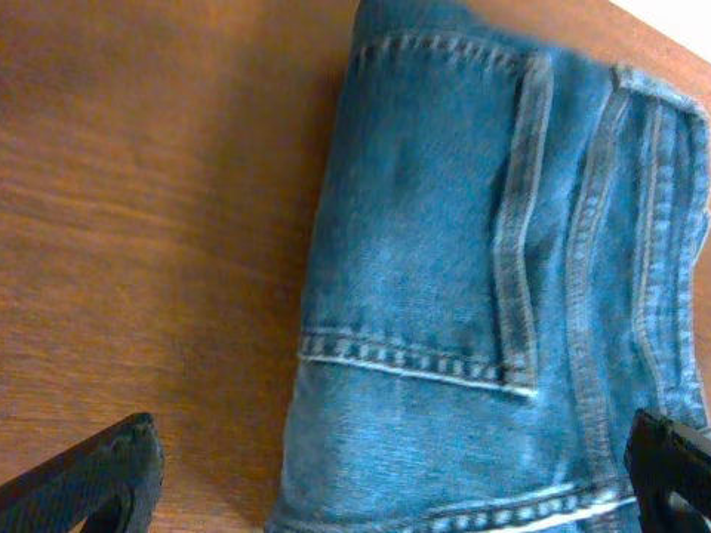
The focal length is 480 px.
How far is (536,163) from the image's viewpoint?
0.208 metres

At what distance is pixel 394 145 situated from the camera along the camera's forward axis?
0.191m

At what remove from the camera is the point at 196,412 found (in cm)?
19.6

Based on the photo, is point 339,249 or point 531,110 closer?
point 339,249

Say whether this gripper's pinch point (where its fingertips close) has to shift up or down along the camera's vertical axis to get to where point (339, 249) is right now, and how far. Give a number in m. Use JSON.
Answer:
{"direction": "up", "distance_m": 0.040}

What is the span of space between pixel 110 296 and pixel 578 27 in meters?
0.339

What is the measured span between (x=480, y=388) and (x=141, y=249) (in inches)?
5.72

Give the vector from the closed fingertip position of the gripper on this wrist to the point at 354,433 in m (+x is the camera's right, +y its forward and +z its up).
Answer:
(-0.007, 0.064, -0.021)

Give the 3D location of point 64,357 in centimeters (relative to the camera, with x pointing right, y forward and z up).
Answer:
(-10.6, 18.5, -3.3)

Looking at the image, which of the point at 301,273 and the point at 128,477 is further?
the point at 301,273

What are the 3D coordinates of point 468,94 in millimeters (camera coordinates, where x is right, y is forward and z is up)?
(48, 201, 73)

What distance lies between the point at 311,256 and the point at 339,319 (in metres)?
0.026

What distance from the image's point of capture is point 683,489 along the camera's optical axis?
0.073m

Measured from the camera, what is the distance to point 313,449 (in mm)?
156

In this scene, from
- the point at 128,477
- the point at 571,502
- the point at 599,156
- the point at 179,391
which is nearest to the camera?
the point at 128,477

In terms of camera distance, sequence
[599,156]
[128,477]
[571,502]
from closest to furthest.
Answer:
[128,477] → [571,502] → [599,156]

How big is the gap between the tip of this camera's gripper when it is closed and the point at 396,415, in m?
0.073

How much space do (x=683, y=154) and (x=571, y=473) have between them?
170 mm

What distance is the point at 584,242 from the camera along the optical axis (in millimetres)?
215

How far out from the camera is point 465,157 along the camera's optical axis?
0.651ft

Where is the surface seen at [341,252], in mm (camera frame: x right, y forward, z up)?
(-5, 176, 5)

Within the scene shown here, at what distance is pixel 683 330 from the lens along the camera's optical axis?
229 mm

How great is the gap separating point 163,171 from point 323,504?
0.481 feet

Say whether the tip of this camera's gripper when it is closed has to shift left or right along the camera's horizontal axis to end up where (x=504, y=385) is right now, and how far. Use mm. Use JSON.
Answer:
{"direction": "right", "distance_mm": 51}

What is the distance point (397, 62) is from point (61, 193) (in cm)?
14.2

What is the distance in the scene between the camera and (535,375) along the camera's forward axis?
190 mm

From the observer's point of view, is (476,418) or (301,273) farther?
(301,273)
